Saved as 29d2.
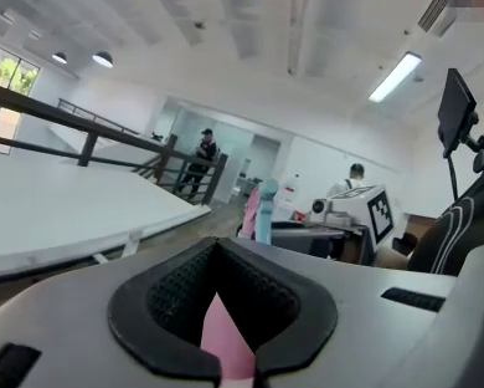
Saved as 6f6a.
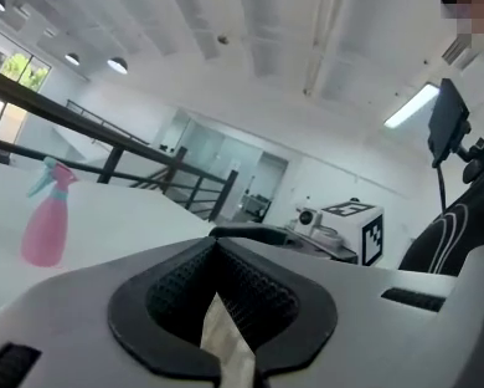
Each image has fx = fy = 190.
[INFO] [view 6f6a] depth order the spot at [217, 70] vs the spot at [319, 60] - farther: the spot at [217, 70]
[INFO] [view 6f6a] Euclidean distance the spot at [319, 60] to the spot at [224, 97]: 7.6 feet
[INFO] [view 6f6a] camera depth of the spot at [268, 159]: 19.6 feet
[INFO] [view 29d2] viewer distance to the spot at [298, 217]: 12.2 feet
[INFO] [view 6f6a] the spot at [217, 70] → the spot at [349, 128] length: 11.4 feet
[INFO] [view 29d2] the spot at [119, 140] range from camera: 3.8 feet
